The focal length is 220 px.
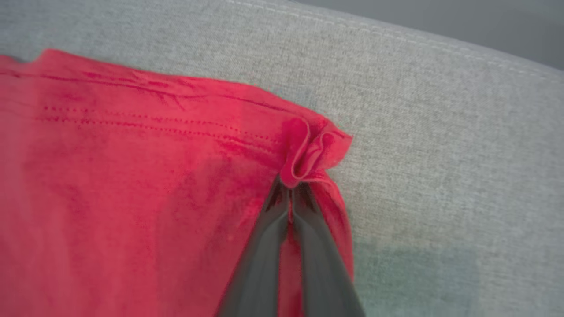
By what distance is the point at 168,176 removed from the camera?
0.10 m

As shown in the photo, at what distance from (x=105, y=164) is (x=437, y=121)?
15.5 cm

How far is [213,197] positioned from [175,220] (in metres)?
0.02

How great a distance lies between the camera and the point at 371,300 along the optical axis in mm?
86

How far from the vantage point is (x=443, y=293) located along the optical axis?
8.8 cm

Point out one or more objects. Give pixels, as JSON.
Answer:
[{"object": "red hem", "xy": [315, 150]}]

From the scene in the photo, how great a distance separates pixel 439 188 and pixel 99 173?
15.4 centimetres

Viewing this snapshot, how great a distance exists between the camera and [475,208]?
9.2 centimetres

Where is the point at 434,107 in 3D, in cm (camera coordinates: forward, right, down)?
(9.8, 7.0, -2.3)

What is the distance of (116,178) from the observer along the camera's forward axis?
99mm

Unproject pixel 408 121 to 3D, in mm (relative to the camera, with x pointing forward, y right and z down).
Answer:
(97, 57, -16)

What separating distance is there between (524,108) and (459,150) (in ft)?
0.13

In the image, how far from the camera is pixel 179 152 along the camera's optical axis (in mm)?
101

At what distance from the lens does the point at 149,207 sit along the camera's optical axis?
0.323ft

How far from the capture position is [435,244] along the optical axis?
95mm
